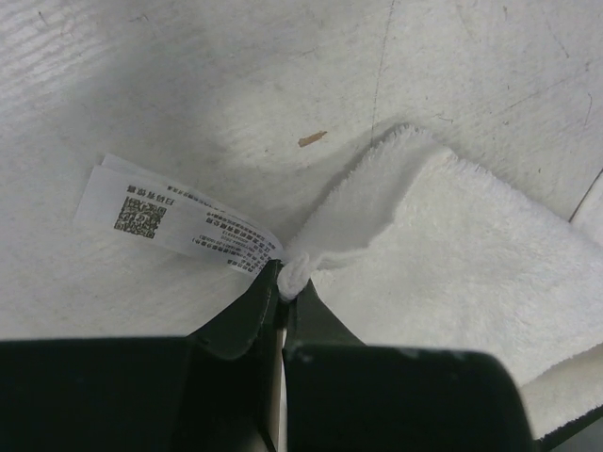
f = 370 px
So how far away from us is the spot at column 87, row 172 in this picture? Answer in a sentence. Answer: It's roughly 12.4 cm from the lens.
What's the depth of the towel at column 452, row 245 in this frame? Answer in a sentence. Answer: The depth is 18.9 cm.
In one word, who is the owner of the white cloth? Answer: Unknown
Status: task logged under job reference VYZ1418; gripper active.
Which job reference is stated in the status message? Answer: VYZ1418
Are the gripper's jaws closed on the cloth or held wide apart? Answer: Closed on the cloth
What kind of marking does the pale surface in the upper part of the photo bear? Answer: The pale surface bears thin dark scratches and scuffs.
How far away does the spot at column 458, row 140 sit from the point where this was shot? Answer in a sentence. Answer: The camera is 17.2 cm from the spot at column 458, row 140.
